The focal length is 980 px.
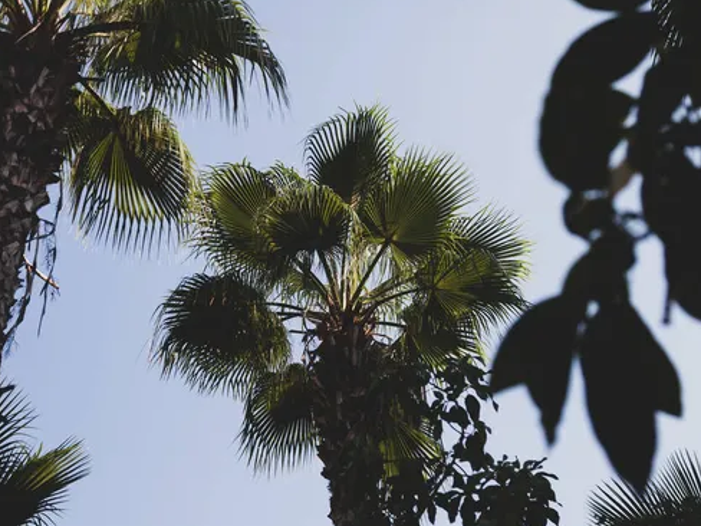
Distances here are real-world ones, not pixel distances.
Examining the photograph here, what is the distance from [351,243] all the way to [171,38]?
1.95m

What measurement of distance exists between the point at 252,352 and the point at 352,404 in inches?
55.7

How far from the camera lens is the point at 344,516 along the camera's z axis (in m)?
5.75

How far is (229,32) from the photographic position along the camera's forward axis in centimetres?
565

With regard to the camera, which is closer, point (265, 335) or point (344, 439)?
point (344, 439)

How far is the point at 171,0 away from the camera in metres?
5.53

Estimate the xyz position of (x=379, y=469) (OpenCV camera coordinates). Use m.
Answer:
(0.13, 0.90, 4.29)

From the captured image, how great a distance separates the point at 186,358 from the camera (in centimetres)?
745

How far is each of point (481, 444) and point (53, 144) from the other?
2.48m

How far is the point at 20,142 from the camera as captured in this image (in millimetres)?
4666

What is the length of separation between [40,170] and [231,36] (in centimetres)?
155

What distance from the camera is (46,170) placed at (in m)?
4.71

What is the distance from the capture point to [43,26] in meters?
5.14

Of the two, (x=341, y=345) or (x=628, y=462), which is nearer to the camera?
(x=628, y=462)

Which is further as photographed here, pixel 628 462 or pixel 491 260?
pixel 491 260

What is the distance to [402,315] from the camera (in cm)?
711

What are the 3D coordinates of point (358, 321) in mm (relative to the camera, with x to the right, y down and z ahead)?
(55, 405, 6834)

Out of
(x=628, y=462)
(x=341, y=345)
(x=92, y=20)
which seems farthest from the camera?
(x=341, y=345)

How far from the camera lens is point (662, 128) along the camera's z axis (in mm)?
690

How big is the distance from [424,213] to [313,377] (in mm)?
1401

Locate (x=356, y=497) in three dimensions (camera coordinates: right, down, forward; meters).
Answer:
(0.03, 1.03, 4.31)

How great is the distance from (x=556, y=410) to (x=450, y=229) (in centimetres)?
668

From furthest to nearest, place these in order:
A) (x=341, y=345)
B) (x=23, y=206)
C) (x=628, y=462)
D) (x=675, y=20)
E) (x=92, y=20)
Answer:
(x=341, y=345)
(x=92, y=20)
(x=23, y=206)
(x=675, y=20)
(x=628, y=462)
